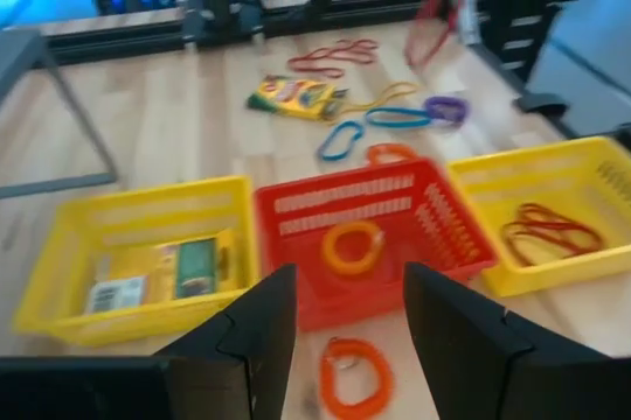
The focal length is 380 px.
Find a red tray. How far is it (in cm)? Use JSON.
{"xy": [396, 194], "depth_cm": 33.2}
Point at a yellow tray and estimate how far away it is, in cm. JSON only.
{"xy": [179, 211], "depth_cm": 31.7}
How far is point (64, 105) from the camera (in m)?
0.508
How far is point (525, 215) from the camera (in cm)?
33.9
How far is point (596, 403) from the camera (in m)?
0.043
